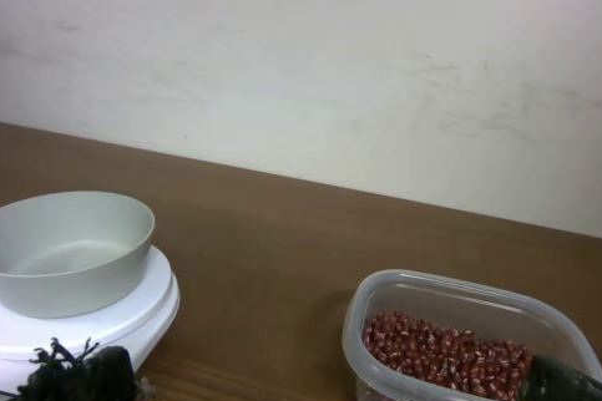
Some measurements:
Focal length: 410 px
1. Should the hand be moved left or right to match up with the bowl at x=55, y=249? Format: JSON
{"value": "left"}
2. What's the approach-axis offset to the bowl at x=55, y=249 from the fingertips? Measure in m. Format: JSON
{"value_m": 0.221}
